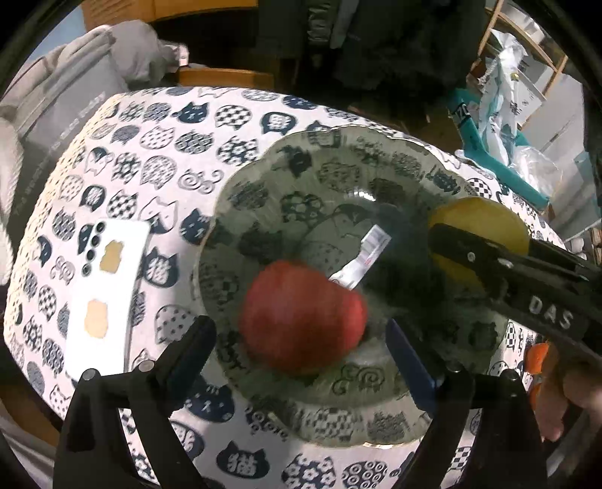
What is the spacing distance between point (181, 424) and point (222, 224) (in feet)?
0.518

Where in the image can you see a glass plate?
[339,166]

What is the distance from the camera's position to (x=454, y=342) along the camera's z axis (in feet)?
0.545

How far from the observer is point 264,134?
0.215 metres

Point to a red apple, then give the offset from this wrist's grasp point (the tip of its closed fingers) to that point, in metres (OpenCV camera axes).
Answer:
(303, 318), offset (0.002, -0.003, -0.021)

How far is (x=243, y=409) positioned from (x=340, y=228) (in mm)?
170

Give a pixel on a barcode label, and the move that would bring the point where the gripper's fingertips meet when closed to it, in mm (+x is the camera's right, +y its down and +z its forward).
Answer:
[360, 259], offset (52, -30, 62)

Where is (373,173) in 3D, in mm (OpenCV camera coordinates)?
(75, -81, 216)

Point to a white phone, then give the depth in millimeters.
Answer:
[109, 298], 143 millimeters

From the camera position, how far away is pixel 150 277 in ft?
0.550

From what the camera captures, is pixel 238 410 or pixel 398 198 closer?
pixel 238 410

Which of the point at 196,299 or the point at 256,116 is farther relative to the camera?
the point at 256,116

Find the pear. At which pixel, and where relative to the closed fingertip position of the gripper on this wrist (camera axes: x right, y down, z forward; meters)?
[477,230], offset (0.103, -0.048, -0.027)

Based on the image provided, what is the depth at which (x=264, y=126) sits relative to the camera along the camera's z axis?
21.6 centimetres

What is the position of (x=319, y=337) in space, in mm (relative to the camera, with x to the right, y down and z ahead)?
(10, 42, 110)

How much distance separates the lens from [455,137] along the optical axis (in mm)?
375

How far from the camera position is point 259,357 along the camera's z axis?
4.61 inches

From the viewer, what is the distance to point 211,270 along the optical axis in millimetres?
137

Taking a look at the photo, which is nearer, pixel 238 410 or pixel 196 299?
pixel 238 410

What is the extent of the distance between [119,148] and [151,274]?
165 mm

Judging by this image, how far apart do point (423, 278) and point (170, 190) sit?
25.4cm

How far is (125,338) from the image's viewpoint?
0.136 metres
